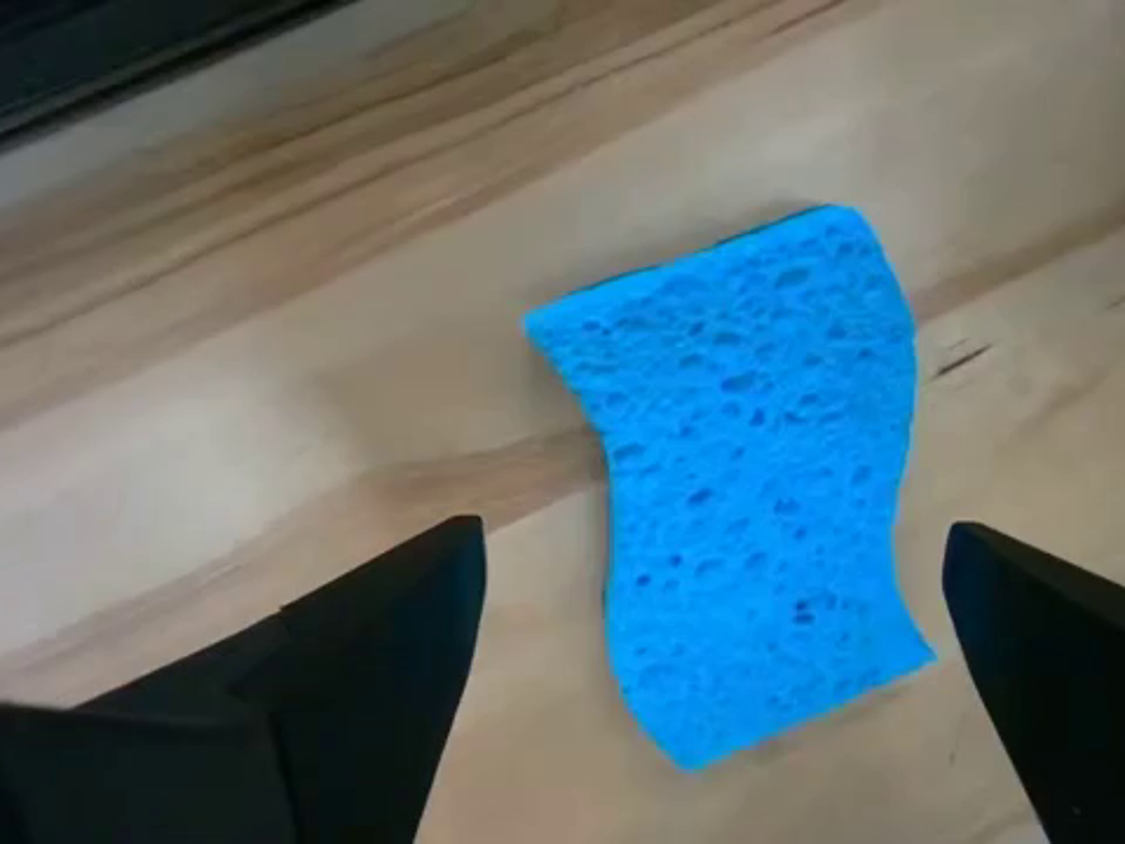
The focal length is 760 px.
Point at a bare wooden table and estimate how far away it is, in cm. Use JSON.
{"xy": [165, 507], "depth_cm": 13.7}
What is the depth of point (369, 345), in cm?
13.6
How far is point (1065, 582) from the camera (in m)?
0.086
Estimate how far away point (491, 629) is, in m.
0.160
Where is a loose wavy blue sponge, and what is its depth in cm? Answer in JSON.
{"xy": [753, 470], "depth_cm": 14.3}
